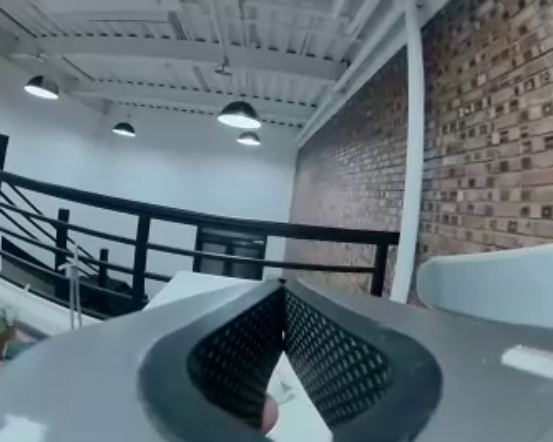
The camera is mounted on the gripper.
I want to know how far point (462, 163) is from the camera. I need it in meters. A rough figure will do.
~1.03 meters
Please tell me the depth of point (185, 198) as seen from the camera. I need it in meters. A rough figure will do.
~5.55 meters
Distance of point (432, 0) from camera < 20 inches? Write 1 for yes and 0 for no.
0
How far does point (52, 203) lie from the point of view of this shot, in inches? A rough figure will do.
~168 inches
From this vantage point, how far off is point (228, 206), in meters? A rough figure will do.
~5.66 meters
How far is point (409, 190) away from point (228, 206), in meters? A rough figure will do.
~4.77 meters
